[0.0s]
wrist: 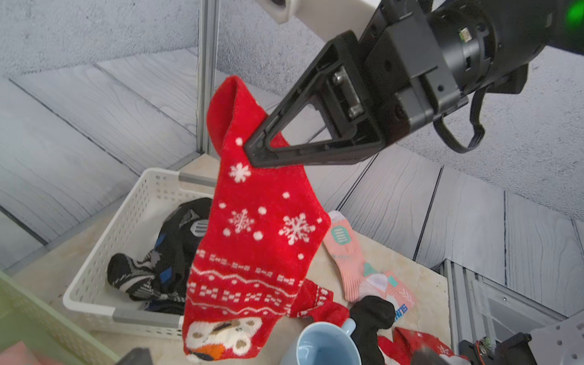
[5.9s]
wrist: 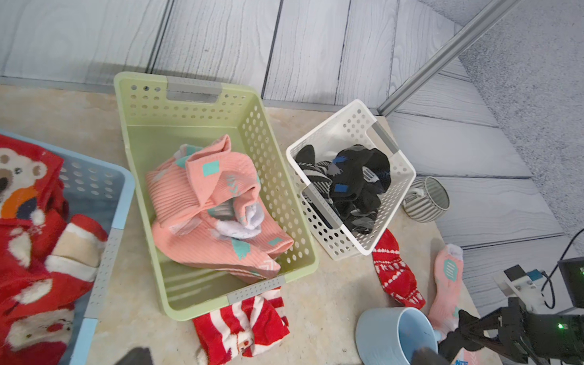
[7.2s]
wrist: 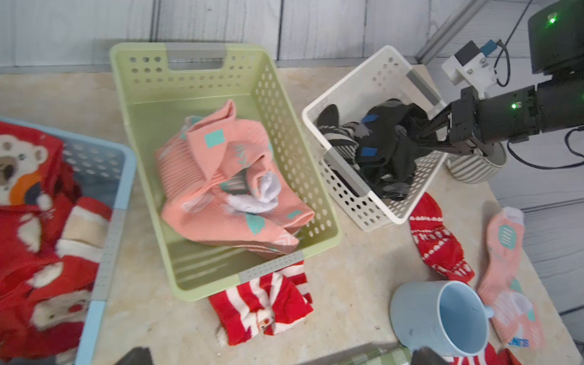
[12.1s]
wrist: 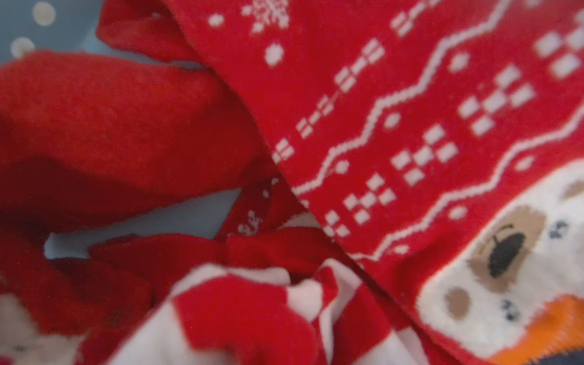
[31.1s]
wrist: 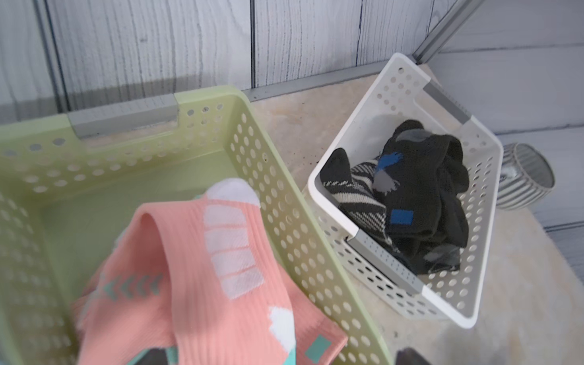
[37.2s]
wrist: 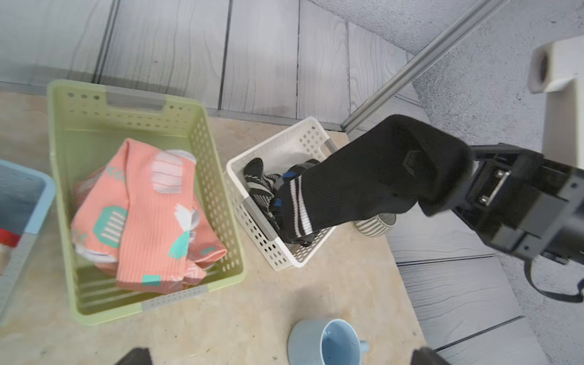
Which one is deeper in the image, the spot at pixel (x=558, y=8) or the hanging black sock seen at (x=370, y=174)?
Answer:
spot at pixel (x=558, y=8)
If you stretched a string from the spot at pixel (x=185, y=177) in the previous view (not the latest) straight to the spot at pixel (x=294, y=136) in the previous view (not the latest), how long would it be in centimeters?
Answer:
16.3
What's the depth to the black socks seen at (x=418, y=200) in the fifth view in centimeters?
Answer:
29.6
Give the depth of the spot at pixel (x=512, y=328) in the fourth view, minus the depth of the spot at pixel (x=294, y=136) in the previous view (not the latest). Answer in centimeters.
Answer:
-29.5
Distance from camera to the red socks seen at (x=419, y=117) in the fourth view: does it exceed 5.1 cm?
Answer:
yes
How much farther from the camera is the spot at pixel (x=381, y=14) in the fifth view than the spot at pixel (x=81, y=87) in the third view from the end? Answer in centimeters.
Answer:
37.4
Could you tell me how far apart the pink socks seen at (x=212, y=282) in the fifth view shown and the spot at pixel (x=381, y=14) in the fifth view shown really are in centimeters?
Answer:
46.1
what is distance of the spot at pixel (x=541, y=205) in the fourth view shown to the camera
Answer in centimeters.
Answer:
7.8
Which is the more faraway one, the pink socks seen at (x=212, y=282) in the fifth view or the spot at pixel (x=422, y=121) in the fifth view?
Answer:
spot at pixel (x=422, y=121) in the fifth view
